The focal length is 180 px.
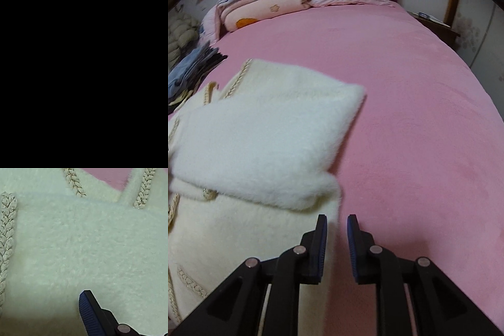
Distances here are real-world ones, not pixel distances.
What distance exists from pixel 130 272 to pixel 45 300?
3.12 inches

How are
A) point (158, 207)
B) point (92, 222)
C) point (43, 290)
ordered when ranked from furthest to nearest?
point (158, 207), point (92, 222), point (43, 290)

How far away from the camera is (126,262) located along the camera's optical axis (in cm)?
15.9

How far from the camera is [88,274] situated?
14.6cm

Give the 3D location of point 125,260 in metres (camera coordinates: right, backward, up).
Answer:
(0.038, -0.159, -0.008)

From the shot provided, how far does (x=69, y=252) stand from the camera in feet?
0.489

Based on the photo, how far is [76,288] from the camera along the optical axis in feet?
0.460

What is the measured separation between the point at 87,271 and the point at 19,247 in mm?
60

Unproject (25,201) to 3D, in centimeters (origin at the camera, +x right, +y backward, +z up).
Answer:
(-5.4, -15.7, 4.8)

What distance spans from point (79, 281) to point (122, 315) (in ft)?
0.158

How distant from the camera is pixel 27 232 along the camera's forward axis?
0.146m

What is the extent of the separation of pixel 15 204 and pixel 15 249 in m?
0.046

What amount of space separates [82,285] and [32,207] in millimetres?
84

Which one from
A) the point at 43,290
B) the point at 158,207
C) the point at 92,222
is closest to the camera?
the point at 43,290

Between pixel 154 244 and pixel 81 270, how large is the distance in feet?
0.287

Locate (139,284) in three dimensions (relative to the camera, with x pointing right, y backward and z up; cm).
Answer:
(5.2, -15.6, -2.9)

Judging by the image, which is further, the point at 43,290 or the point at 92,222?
the point at 92,222

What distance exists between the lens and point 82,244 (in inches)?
6.06

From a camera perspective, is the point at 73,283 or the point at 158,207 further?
the point at 158,207

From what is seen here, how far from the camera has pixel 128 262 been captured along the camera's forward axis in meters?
0.159

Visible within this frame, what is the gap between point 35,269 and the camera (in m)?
0.137

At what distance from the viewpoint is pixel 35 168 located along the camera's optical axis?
0.638 feet

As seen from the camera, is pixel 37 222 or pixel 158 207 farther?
pixel 158 207
